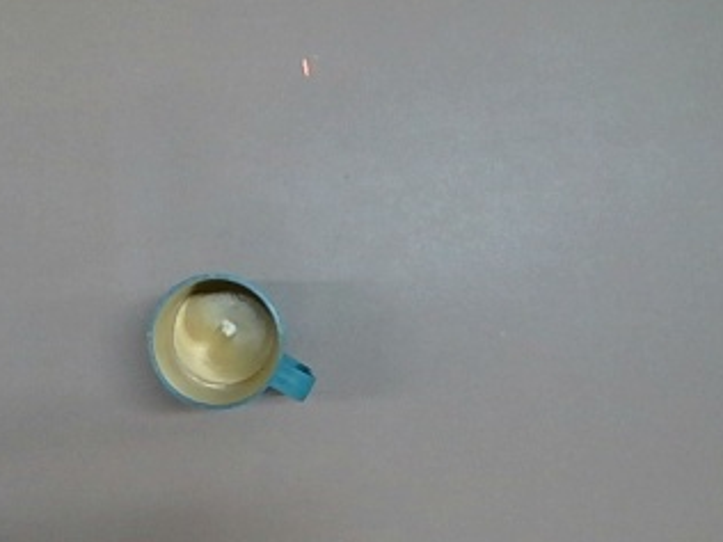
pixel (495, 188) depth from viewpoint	64.2cm
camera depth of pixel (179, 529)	61.6cm
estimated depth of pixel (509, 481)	63.5cm
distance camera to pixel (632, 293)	64.7cm
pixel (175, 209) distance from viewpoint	62.5cm
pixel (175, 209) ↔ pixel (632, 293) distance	32.8cm
